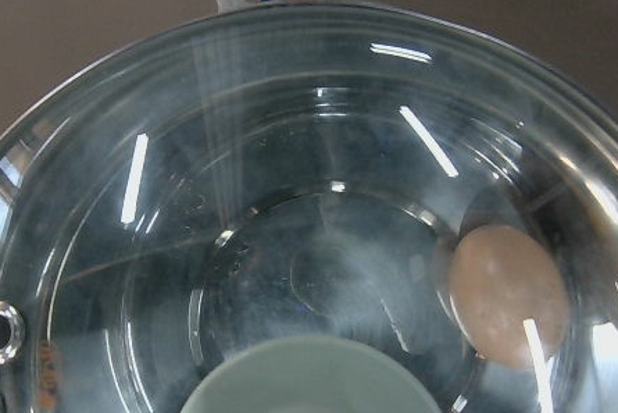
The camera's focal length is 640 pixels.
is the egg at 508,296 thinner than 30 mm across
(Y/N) N.
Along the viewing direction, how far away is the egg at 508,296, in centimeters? ~23.3 cm.
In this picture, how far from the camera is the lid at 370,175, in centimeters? ~24.3 cm.
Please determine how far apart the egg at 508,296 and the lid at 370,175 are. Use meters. ~0.067 m.
